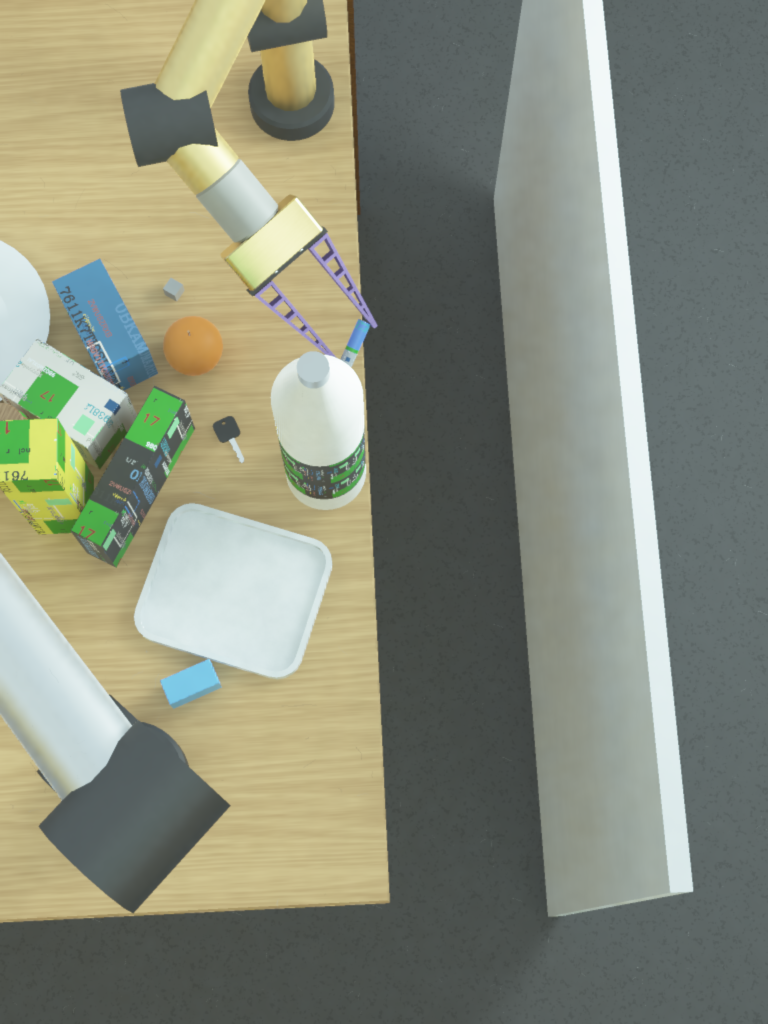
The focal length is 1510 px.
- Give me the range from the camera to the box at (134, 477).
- Its depth is about 1.6 m.
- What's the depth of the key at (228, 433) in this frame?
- The camera is 1.7 m from the key at (228, 433).
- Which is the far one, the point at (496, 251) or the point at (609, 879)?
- The point at (496, 251), it's more distant.
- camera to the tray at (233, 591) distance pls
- Close to 1.6 m.
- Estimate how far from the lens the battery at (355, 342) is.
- I'd estimate 1.6 m.
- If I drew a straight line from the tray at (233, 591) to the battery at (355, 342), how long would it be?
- 0.3 m
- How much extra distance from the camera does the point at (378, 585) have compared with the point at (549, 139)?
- It's 0.6 m deeper.
